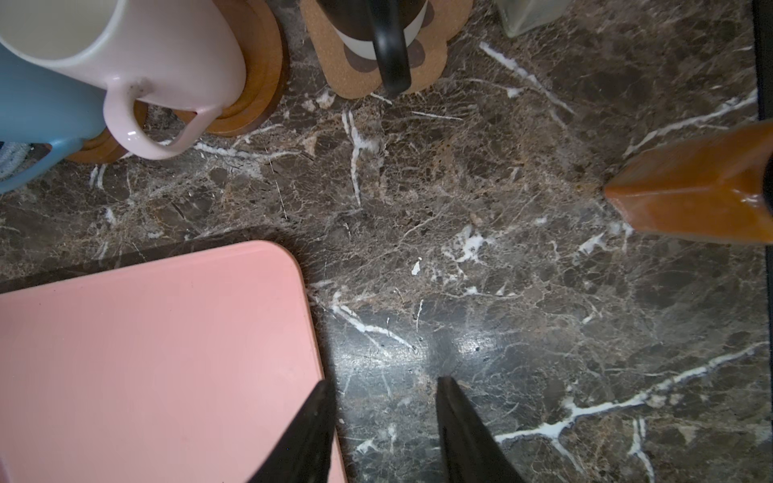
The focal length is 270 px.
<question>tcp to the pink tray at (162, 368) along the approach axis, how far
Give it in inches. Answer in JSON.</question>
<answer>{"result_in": 4.7}</answer>
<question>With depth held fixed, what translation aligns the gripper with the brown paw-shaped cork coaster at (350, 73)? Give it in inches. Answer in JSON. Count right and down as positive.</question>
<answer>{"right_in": -1.0, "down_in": -4.0}</answer>
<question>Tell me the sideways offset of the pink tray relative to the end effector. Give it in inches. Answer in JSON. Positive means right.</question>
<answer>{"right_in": -8.3}</answer>
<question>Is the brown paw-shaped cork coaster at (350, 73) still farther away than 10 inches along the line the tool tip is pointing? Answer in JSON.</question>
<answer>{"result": false}</answer>
